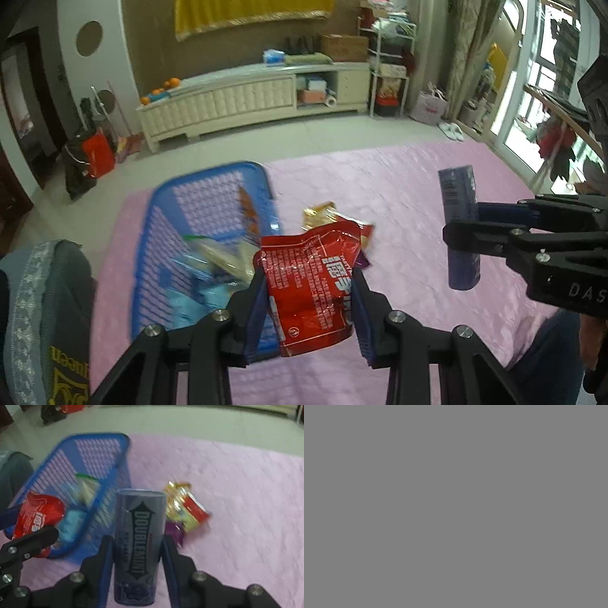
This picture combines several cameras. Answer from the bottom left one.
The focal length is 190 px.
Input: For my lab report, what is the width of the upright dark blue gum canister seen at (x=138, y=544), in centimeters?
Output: Looks like 2.8cm.
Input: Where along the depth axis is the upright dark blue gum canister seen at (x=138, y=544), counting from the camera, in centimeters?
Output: The camera is 10.6cm from the upright dark blue gum canister seen at (x=138, y=544).
